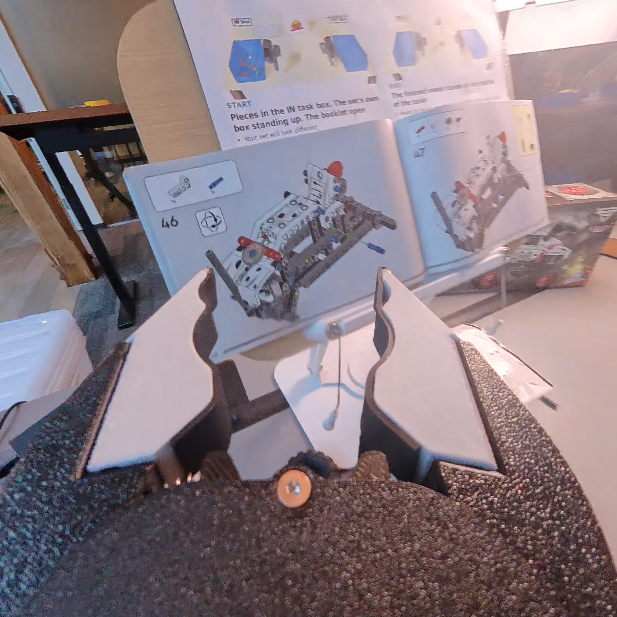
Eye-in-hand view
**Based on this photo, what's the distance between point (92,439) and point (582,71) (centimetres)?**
71

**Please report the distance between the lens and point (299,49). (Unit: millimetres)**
199

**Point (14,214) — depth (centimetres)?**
389

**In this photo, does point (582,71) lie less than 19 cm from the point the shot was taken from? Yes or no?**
no

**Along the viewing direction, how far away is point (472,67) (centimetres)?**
26

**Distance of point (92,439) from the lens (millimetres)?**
63

